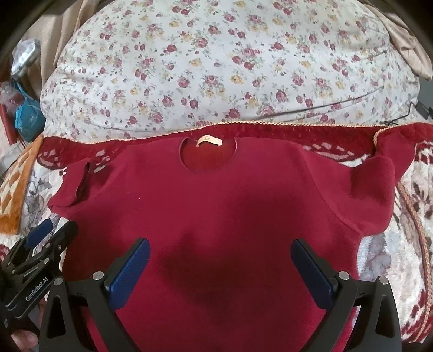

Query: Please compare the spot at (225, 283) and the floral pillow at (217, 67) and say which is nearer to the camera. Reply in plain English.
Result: Closer: the spot at (225, 283)
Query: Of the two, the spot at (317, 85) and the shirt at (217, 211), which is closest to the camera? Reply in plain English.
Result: It's the shirt at (217, 211).
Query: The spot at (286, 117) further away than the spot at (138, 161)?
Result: Yep
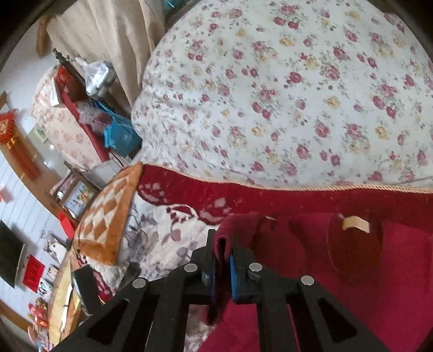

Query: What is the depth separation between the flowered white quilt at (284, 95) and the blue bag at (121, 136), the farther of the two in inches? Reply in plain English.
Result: Close to 21.3 in.
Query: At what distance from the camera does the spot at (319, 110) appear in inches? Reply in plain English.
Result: Roughly 9.1 in from the viewpoint.
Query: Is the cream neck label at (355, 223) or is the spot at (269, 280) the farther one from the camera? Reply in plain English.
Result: I think the cream neck label at (355, 223).
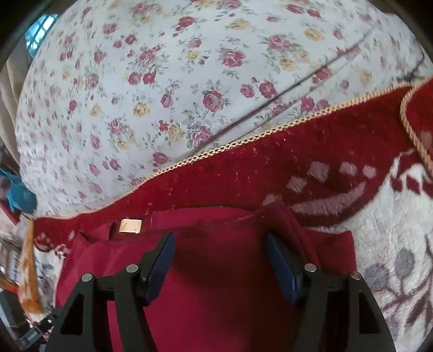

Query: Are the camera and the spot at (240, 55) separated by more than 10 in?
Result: Nope
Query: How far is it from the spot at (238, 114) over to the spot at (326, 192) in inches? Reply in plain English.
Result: It comes to 5.2 in.
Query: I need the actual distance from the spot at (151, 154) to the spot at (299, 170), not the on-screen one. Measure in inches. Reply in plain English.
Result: About 7.9 in apart.
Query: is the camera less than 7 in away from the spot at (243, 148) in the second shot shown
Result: Nope
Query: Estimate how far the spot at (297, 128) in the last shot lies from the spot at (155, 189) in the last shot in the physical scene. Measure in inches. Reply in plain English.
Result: About 8.4 in apart.
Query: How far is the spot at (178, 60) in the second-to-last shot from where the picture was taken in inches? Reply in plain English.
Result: I'd say 14.3 in.
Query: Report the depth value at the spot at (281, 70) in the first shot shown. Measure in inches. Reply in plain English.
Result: Close to 10.9 in.
